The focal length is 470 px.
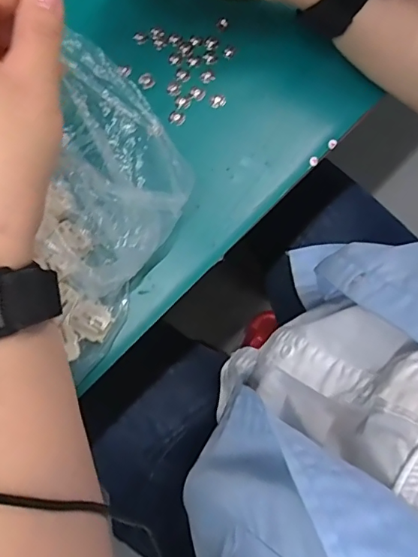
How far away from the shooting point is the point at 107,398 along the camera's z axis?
48.3cm

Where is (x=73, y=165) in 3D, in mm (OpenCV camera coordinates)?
(-84, -70, 276)

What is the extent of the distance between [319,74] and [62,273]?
0.698 feet

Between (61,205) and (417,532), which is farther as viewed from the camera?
(61,205)

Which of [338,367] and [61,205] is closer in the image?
[61,205]

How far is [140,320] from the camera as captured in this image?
0.28 metres

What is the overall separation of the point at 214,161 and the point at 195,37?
0.09 m

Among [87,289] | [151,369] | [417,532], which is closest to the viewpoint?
[417,532]

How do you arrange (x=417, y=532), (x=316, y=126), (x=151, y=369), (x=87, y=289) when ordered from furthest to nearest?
1. (x=151, y=369)
2. (x=316, y=126)
3. (x=87, y=289)
4. (x=417, y=532)

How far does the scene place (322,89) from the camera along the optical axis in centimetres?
30.7

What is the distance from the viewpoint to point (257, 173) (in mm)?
301

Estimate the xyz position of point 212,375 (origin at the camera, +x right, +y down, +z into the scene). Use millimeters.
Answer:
(2, 101, 537)

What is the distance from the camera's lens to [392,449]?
0.22m

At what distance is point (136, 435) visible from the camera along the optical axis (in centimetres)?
48.5

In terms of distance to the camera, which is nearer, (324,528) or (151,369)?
(324,528)

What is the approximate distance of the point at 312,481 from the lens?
0.709 ft

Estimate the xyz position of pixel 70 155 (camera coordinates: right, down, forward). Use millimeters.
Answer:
(-86, -77, 277)

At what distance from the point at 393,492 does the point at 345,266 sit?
6.90 inches

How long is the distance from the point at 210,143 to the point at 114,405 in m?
0.30

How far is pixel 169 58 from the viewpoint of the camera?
0.30 metres

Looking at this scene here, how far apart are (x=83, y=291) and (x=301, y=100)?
7.45 inches

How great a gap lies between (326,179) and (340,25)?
0.30m

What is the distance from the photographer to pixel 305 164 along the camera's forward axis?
303 mm
